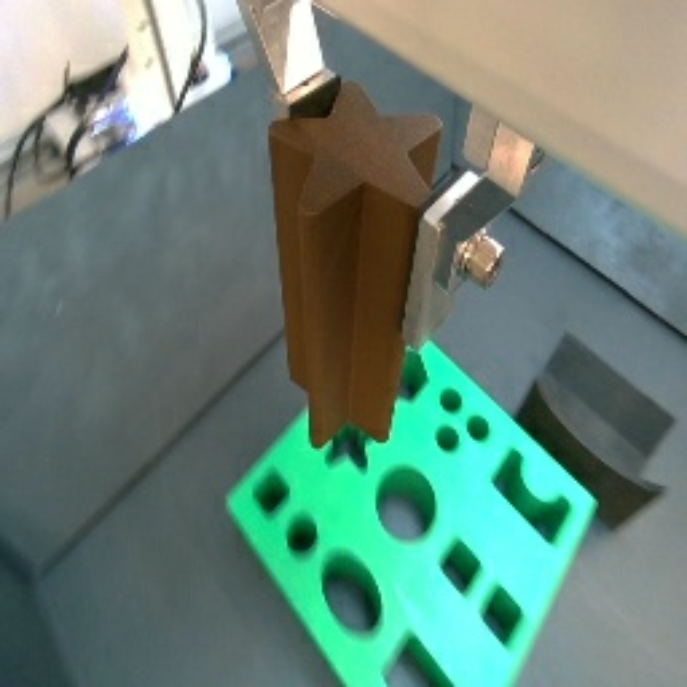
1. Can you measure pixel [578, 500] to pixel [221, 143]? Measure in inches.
15.5 in
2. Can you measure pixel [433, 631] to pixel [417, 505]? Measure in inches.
4.0 in
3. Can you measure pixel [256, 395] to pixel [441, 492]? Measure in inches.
8.4 in
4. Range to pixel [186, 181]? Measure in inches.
14.1 in
